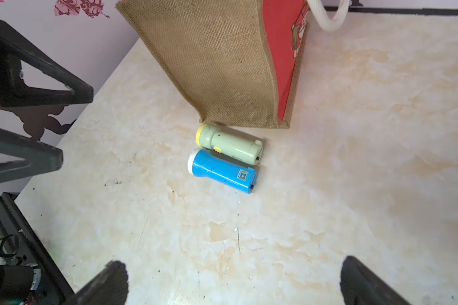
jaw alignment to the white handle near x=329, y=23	Right by 4.6 inches and up by 3.7 inches.
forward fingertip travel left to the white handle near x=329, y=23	9.6 inches.
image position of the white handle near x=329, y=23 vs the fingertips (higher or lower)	Higher.
